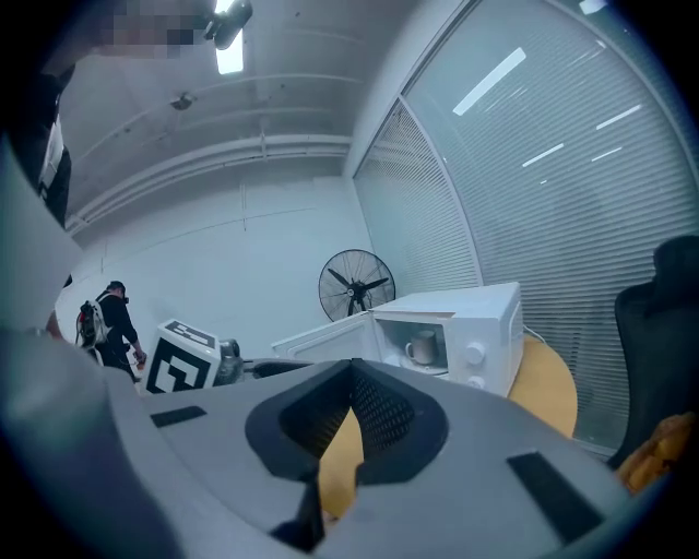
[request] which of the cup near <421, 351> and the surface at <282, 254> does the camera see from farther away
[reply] The surface at <282, 254>, it's more distant.
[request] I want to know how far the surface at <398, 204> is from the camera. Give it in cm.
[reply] Around 124 centimeters.
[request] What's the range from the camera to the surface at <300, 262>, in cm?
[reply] The depth is 173 centimeters.
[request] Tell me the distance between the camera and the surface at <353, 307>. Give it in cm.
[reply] Somewhere near 151 centimeters.
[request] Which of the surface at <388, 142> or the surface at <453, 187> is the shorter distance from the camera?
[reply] The nearer one is the surface at <453, 187>.
